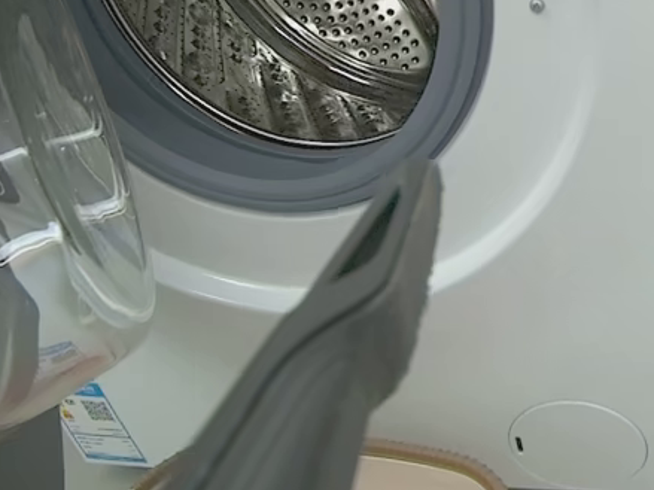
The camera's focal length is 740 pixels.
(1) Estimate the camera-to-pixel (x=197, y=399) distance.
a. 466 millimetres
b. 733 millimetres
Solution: b
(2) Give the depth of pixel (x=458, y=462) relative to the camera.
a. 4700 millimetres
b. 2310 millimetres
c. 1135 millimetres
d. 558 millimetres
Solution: d
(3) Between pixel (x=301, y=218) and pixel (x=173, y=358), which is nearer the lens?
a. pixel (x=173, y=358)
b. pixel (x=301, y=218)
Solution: b
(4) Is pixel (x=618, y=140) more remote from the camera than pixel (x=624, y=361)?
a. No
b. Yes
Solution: a
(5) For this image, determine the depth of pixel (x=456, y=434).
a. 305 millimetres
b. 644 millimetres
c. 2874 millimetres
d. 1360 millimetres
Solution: b
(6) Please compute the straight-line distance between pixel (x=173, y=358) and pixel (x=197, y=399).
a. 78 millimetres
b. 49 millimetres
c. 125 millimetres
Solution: b
